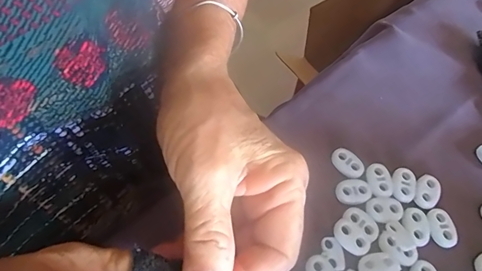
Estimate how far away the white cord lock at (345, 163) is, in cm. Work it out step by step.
Edges: (334, 150), (360, 176)
Physical span ≈ 2.4 cm
Span in pixels = √((360 - 334)² + (176 - 150)²) = 37 px
Focal length ≈ 370 px
Distance from the camera = focal length × physical span / span in pixels = 370 × 2.4 / 37 = 24.0 cm
